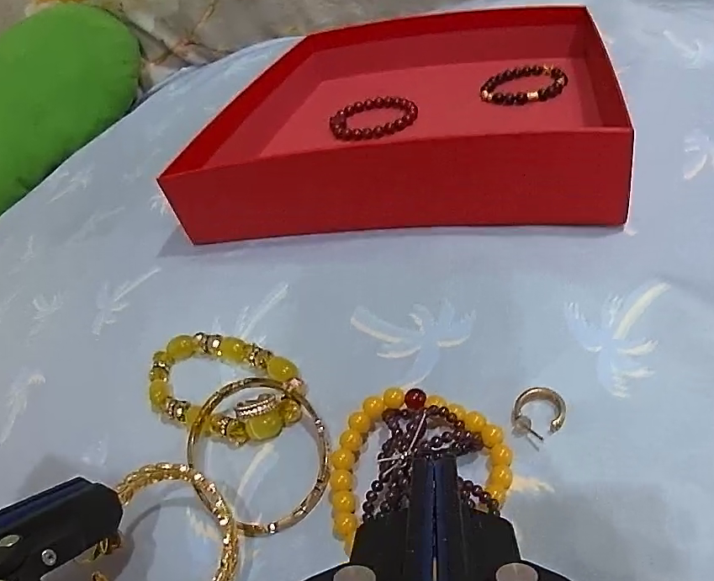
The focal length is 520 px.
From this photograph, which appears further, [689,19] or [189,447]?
[689,19]

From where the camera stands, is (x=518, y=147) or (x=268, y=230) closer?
(x=518, y=147)

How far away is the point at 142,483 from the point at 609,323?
18.8 centimetres

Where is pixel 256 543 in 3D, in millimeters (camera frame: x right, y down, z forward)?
(-37, 84, 159)

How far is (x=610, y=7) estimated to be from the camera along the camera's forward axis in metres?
0.383

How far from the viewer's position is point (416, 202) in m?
0.238

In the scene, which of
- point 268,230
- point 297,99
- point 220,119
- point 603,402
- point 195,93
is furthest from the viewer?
point 195,93

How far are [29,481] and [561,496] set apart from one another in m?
0.240

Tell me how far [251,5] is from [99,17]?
0.242 metres

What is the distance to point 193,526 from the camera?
0.560ft

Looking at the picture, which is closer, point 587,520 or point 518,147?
point 587,520

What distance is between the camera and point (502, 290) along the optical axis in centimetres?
20.5

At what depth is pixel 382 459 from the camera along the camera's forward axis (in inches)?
6.35

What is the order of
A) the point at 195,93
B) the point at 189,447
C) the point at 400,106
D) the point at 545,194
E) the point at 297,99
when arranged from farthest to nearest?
the point at 195,93 > the point at 297,99 > the point at 400,106 > the point at 545,194 > the point at 189,447

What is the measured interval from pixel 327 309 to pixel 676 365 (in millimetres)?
144

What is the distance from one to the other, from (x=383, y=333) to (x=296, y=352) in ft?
0.124

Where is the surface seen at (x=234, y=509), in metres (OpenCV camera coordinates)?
(-0.046, 0.076, 0.172)

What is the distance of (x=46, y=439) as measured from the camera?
22.6 cm

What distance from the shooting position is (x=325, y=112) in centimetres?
39.9

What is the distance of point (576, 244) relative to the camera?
0.701ft

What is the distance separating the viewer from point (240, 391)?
0.211 meters

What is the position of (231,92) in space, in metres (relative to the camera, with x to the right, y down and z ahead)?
(-0.130, -0.200, 0.491)

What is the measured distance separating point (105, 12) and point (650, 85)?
2.349 feet
